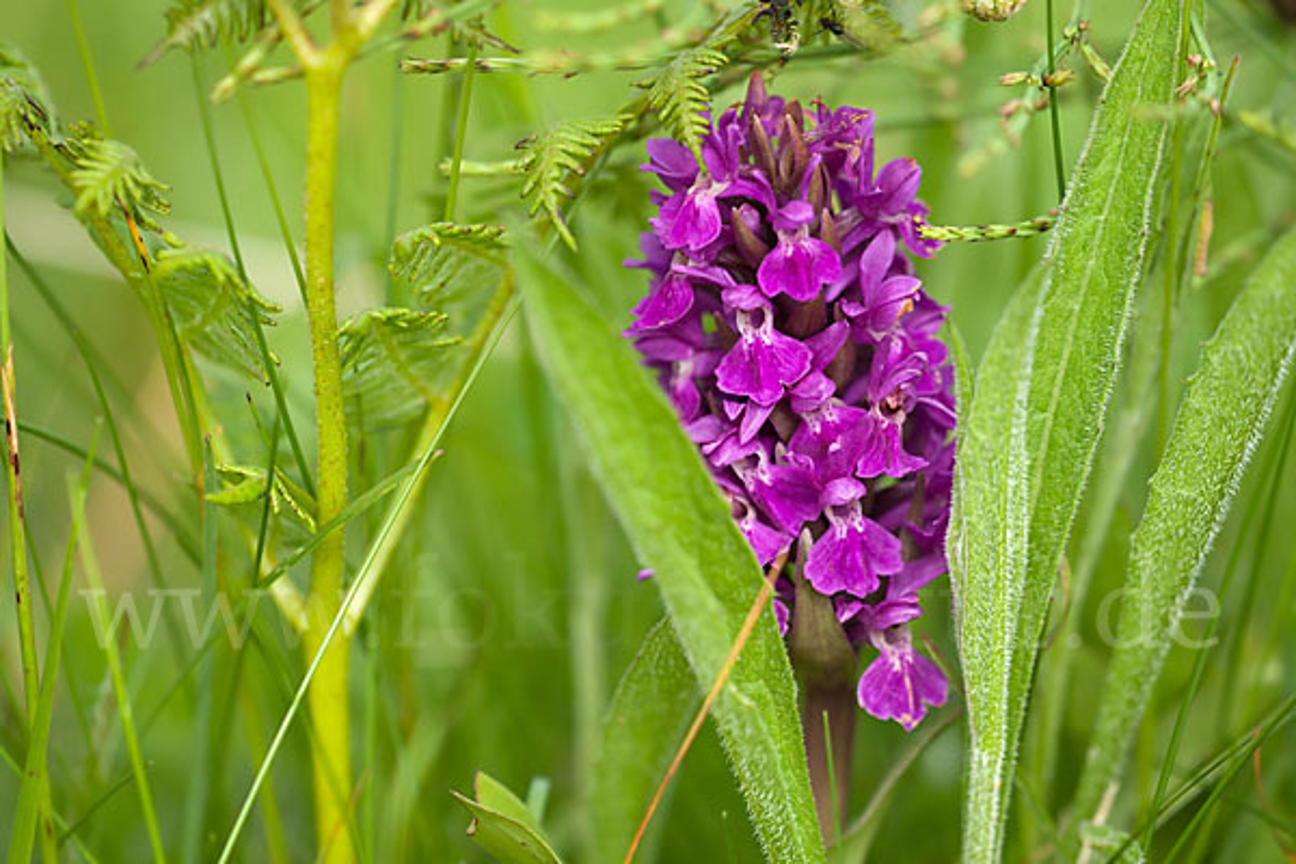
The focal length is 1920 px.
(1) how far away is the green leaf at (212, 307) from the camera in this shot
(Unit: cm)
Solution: About 22.8 centimetres.
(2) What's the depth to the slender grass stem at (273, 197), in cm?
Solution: About 24.2 centimetres.
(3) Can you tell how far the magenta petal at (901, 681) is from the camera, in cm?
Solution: About 23.2 centimetres.
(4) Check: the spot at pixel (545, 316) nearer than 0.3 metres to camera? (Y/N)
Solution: Y.
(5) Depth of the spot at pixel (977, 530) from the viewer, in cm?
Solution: About 21.6 centimetres.
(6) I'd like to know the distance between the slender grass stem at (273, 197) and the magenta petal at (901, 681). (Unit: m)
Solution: About 0.099 metres.
